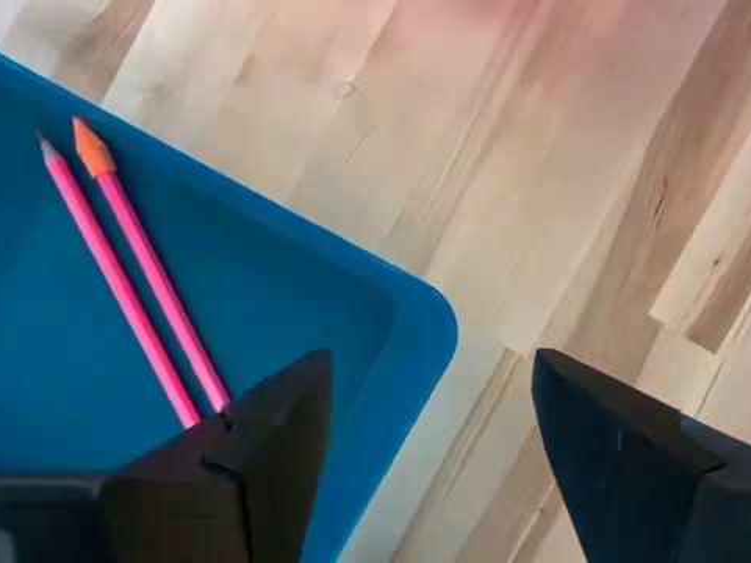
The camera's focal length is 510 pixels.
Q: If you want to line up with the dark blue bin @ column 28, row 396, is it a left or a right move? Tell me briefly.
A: Hmm, left.
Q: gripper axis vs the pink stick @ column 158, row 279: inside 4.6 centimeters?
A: No.
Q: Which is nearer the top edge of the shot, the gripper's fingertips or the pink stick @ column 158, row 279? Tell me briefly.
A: The pink stick @ column 158, row 279 is closer to the top edge than the gripper's fingertips.
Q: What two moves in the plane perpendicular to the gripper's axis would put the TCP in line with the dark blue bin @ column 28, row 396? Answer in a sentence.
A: Move the gripper 17.3 centimeters left and 6.6 centimeters down.
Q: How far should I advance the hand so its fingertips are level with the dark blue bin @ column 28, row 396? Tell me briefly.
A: 9.5 centimeters or so.
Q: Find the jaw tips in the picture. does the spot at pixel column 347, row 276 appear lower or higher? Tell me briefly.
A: The spot at pixel column 347, row 276 is higher in the picture.
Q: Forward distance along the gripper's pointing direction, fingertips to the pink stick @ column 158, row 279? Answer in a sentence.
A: It's 11.1 centimeters.
